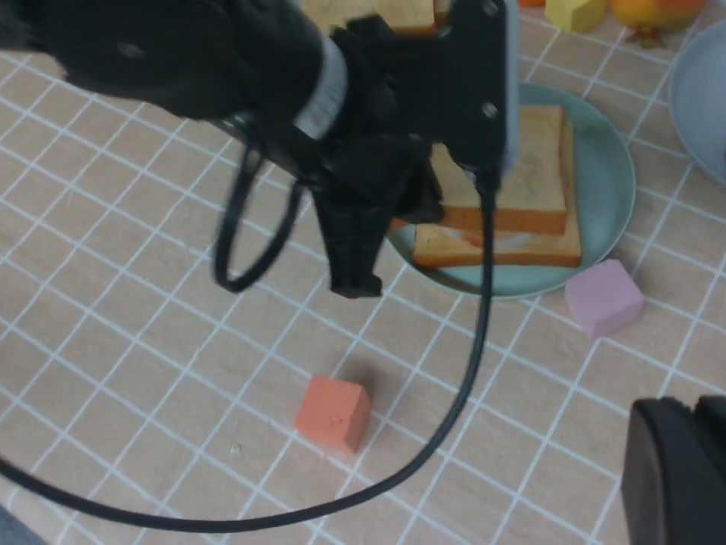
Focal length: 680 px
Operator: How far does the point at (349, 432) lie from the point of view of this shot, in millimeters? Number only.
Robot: 424
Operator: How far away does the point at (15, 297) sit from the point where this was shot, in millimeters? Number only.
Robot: 555
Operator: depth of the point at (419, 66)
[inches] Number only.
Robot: 11.8
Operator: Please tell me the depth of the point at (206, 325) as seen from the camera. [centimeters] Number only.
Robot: 51.0
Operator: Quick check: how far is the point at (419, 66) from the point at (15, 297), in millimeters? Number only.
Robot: 403
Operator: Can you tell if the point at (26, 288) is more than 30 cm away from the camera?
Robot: yes
